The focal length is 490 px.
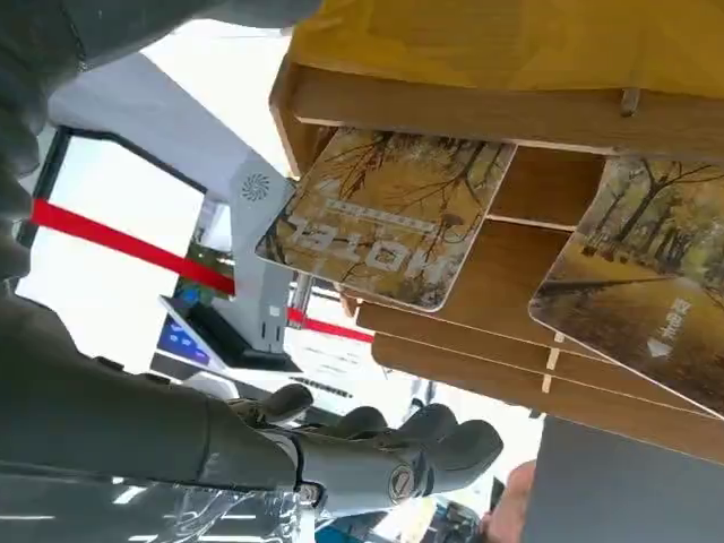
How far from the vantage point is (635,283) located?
0.351 feet

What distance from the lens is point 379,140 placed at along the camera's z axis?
5.70 inches

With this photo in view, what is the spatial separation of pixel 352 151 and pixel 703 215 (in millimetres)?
91

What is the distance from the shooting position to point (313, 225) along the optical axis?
0.132m

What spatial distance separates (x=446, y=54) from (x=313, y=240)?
65mm

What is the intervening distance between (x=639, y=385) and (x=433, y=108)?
0.150 meters

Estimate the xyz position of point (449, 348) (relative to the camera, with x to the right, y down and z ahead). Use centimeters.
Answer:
(4.2, 3.7, 23.6)

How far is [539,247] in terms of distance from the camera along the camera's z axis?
8.48 inches

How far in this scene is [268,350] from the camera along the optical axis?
1.401 metres

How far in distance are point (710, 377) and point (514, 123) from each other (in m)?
0.074

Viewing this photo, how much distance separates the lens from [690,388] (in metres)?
0.095

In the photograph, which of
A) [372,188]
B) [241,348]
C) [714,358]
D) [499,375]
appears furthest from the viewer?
[241,348]

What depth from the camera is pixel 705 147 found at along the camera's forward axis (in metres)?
0.111

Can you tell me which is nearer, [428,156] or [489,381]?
[428,156]

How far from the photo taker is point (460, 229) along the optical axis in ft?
0.398

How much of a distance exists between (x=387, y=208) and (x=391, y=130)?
0.088ft

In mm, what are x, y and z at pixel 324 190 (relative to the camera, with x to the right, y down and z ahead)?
(-11, -23, 139)

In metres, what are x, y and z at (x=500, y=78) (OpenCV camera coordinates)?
(0.037, -0.052, 0.132)

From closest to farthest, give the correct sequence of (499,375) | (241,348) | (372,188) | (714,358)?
(714,358), (372,188), (499,375), (241,348)

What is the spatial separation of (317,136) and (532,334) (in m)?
0.117

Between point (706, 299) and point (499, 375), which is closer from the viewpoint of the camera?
point (706, 299)

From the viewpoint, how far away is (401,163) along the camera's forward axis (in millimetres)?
138

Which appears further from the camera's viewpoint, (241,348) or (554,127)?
(241,348)
